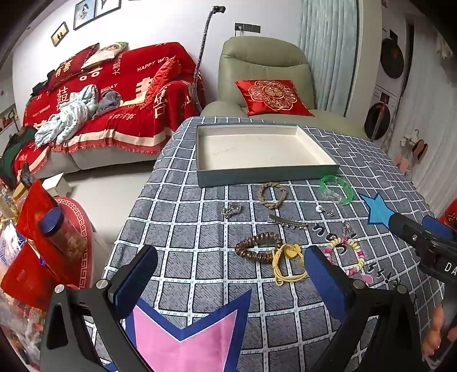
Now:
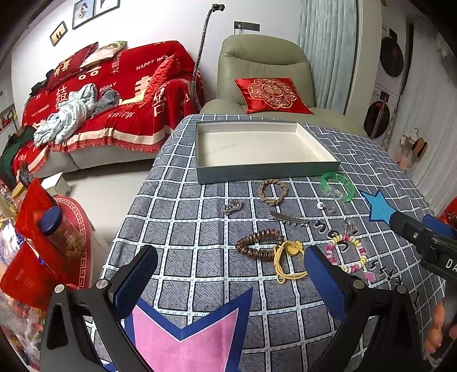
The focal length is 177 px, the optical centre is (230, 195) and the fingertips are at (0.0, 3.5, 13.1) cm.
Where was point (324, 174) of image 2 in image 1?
[323, 177]
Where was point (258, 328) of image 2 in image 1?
[257, 329]
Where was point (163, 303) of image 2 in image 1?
[164, 304]
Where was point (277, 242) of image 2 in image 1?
[276, 245]
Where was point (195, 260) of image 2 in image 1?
[195, 263]
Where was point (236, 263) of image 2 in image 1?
[235, 265]
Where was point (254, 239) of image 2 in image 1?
[253, 242]
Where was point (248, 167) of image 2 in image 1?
[248, 170]
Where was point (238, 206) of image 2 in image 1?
[238, 209]
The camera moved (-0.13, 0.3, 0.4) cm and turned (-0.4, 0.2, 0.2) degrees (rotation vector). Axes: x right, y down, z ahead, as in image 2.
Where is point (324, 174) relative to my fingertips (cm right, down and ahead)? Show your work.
In image 1: (323, 177)
Lens distortion: too large to triangulate
Estimated depth: about 31.1 cm
Right of the camera: about 18.4 cm
Down from the camera: about -4.2 cm
From the fingertips = (right, down, depth) - fingertips = (18.4, -4.2, 31.1) - (0.0, 3.5, 13.1) = (18.4, -7.7, 18.0) cm
Between the fingers? no
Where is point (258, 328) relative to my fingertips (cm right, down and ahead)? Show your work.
In image 1: (257, 329)
Lens distortion: too large to triangulate
Estimated depth: about 14.1 cm
Right of the camera: about 2.9 cm
Down from the camera: about 13.5 cm
From the fingertips = (right, down, depth) - fingertips = (2.9, 13.5, 14.1) - (0.0, 3.5, 13.1) = (2.9, 10.0, 1.0) cm
Between the fingers? no
